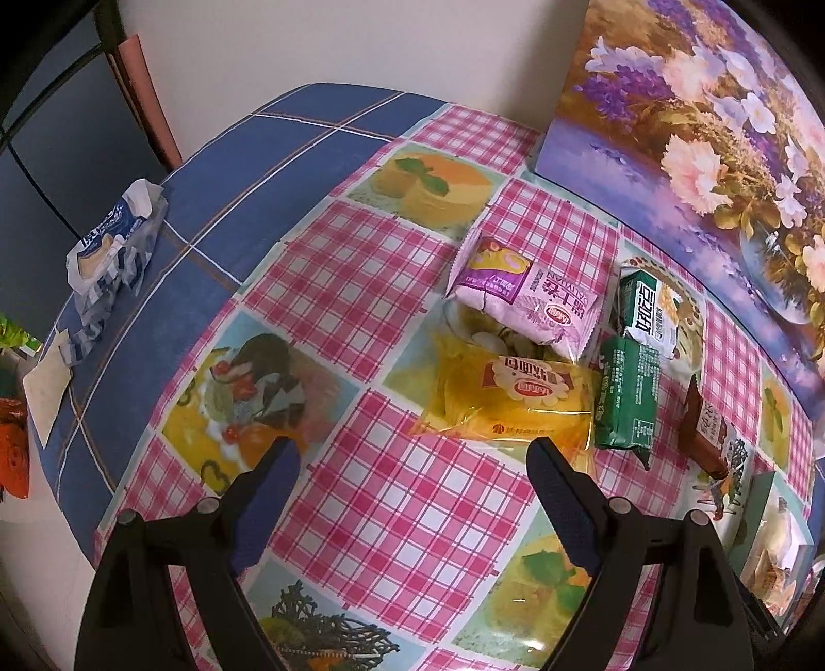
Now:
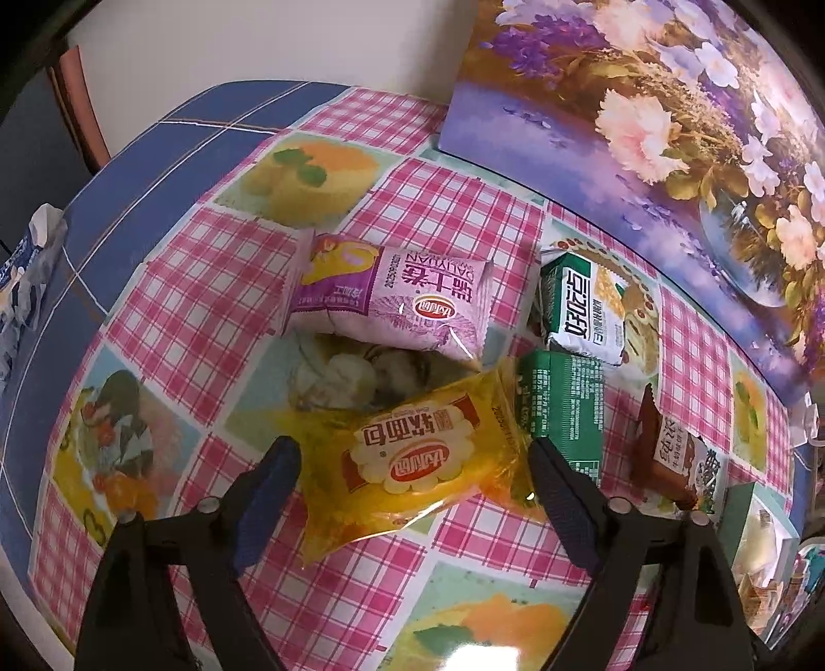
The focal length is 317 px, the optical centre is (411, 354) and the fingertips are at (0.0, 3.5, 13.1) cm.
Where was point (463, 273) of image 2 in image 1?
[581, 298]
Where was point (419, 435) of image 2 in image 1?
[536, 377]
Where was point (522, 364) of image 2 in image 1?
[605, 347]
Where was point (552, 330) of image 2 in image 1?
[627, 324]
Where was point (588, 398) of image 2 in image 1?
[648, 376]
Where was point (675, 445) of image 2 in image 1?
[711, 423]
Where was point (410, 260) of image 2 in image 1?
[550, 276]
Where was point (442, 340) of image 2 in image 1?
[557, 338]
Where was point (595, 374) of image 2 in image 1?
[654, 360]
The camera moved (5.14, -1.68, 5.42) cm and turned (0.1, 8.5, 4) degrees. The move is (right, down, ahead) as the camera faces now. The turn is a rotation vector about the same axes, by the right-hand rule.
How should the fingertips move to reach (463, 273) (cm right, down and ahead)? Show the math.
Same point in image 1: (581, 298)
Lens distortion: too large to triangulate
Depth by eye ≈ 14.9 cm
Right of the camera = (x − centre x) × depth ÷ focal length = (463 − 411) × 14.9 ÷ 317 = 2.4 cm
Down from the camera = (y − centre y) × depth ÷ focal length = (273 − 354) × 14.9 ÷ 317 = -3.8 cm
From the fingertips = (right, down, depth) − fingertips = (2.4, -3.8, 14.9) − (0.0, 3.5, 13.1) = (2.4, -7.3, 1.8) cm
Between the fingers? no
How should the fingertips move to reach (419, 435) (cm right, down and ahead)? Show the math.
Same point in image 1: (536, 377)
Lens distortion: too large to triangulate
Depth by eye ≈ 11.7 cm
Right of the camera = (x − centre x) × depth ÷ focal length = (419 − 411) × 11.7 ÷ 317 = 0.3 cm
Down from the camera = (y − centre y) × depth ÷ focal length = (435 − 354) × 11.7 ÷ 317 = 3.0 cm
From the fingertips = (right, down, depth) − fingertips = (0.3, 3.0, 11.7) − (0.0, 3.5, 13.1) = (0.3, -0.5, -1.4) cm
Between the fingers? yes
